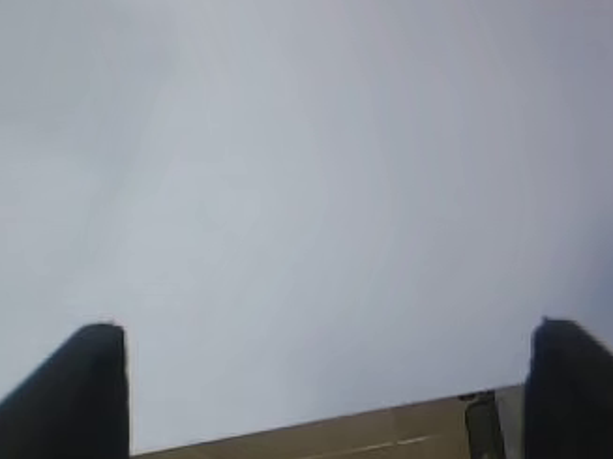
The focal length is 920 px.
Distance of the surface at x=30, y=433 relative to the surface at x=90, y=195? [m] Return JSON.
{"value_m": 0.224}

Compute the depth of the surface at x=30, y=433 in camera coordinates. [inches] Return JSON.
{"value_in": 3.6}

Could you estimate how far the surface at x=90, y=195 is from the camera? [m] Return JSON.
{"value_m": 0.308}

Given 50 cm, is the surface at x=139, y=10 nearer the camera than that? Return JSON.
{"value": true}

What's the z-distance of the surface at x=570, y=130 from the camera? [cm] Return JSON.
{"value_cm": 28.8}

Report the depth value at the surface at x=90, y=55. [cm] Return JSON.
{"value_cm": 29.6}

